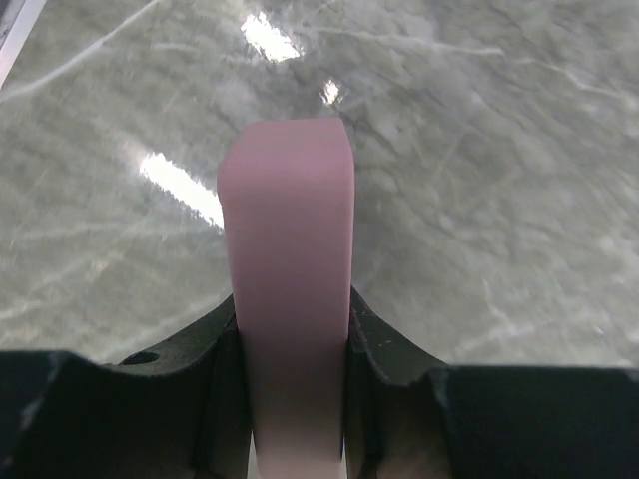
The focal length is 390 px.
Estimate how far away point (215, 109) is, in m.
0.175
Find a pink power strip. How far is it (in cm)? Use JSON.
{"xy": [287, 174], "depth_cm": 7.5}
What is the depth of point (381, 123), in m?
0.181
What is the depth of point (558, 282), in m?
0.219
